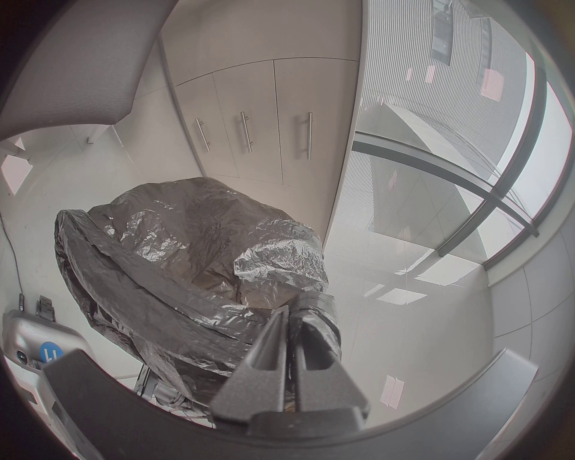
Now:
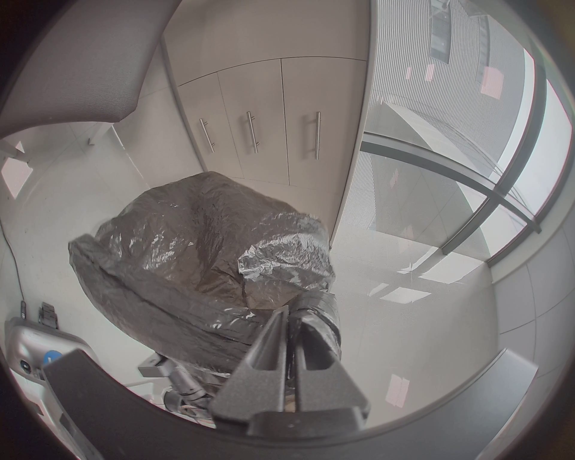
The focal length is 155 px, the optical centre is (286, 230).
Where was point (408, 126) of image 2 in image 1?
[406, 127]
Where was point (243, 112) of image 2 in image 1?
[237, 112]
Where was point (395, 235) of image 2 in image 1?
[392, 236]
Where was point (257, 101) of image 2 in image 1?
[250, 101]
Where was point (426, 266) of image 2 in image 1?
[422, 268]
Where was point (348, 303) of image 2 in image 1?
[343, 303]
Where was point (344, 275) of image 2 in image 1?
[340, 275]
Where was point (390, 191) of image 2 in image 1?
[387, 192]
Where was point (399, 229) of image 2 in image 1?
[396, 230]
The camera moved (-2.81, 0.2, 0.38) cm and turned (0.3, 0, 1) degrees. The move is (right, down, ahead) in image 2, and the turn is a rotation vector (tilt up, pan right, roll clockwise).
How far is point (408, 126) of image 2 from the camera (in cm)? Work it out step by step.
Same point in image 1: (406, 127)
Lens distortion: too large to triangulate
Estimated depth ≈ 59.0 cm
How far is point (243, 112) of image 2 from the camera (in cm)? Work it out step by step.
Same point in image 1: (237, 112)
Lens distortion: too large to triangulate
Estimated depth ≈ 43.6 cm
